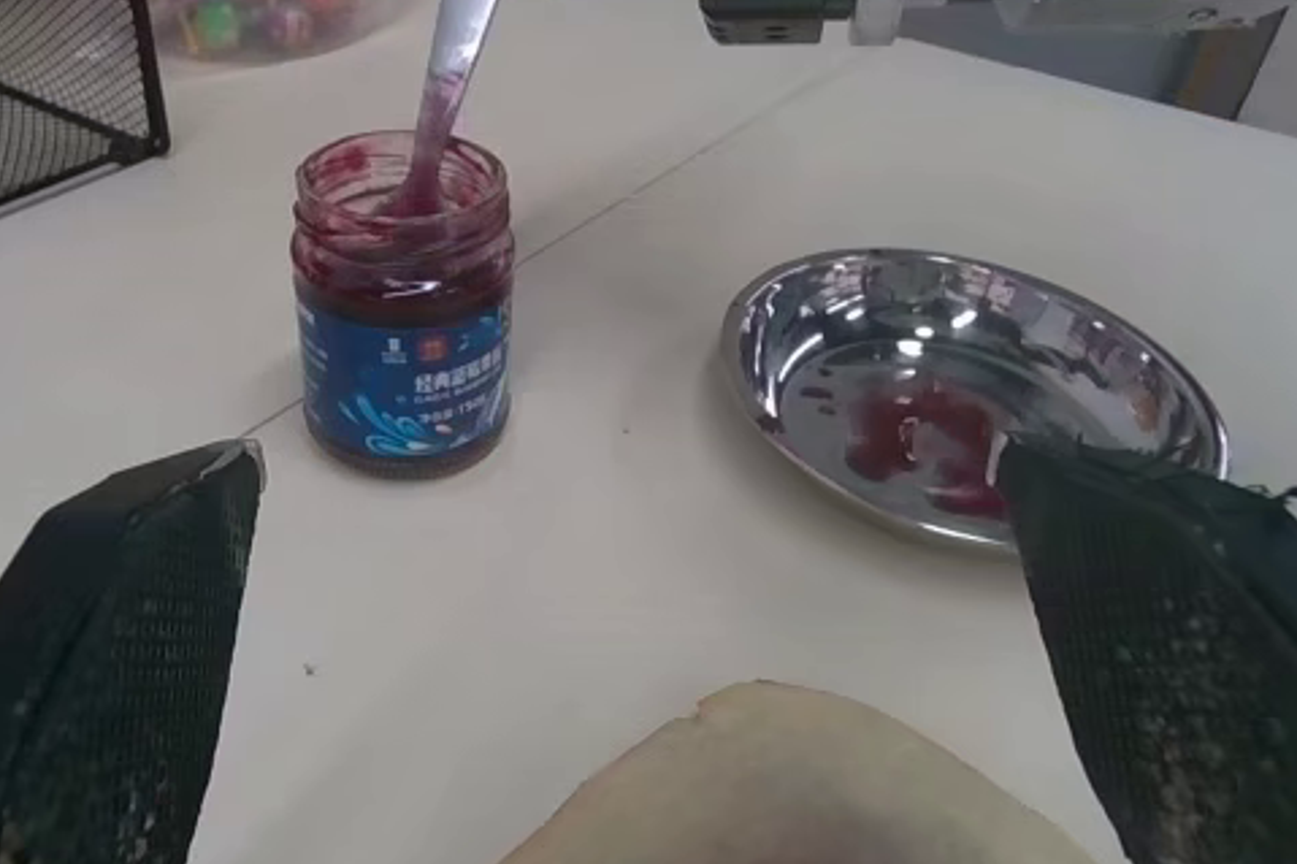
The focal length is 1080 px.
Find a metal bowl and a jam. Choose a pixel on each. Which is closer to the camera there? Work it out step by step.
Metal bowl: pixel (889, 369), depth ≈ 34.3 cm
Jam: pixel (402, 291), depth ≈ 25.8 cm
Depths: 25.8 < 34.3
Closer to the camera: jam
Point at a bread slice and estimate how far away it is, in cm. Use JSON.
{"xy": [789, 859], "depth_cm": 19.8}
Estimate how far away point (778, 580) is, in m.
0.271
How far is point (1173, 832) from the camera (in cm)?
7.5
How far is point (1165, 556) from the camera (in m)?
0.075
